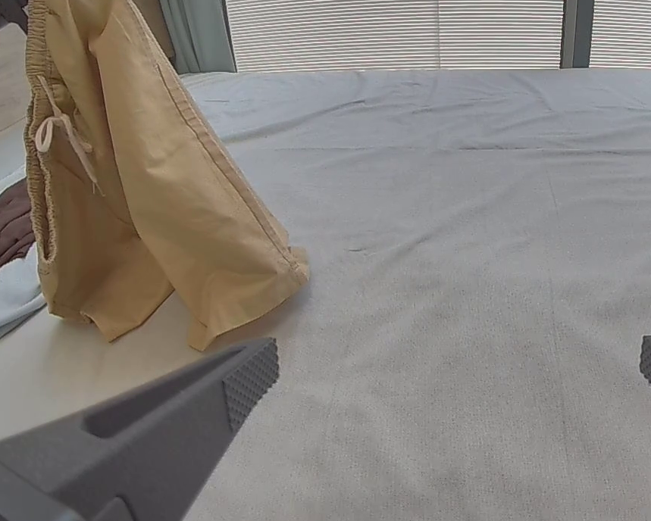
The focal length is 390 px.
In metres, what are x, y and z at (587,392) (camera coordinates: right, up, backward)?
(0.216, -0.131, -0.298)

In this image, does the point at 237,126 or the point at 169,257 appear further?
the point at 237,126

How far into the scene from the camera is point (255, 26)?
144.5cm

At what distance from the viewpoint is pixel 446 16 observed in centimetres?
119.7

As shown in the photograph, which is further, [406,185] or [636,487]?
[406,185]

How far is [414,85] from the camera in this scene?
3.487 feet

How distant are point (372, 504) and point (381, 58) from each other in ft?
4.74

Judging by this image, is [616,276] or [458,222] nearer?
[616,276]

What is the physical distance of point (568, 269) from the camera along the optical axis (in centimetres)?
41.1

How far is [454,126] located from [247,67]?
1.12 m

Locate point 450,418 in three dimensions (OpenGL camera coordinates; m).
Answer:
(0.098, -0.140, -0.330)

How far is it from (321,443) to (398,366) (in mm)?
101

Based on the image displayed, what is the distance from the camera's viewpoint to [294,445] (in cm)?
35.4

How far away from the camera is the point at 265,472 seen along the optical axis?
0.34m

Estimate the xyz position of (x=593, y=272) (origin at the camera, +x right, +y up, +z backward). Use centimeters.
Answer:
(30.4, -3.0, -39.4)

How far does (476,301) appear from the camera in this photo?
1.360 ft

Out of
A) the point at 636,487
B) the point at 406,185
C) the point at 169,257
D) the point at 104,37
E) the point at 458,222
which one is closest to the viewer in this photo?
the point at 636,487

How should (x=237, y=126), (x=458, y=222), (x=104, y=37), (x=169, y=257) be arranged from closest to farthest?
(x=104, y=37) → (x=169, y=257) → (x=458, y=222) → (x=237, y=126)

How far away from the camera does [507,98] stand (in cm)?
88.1

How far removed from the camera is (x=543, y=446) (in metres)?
0.28

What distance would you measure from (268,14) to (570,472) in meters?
1.66

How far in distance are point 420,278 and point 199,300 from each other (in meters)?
0.25

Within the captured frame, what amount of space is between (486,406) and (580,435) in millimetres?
83
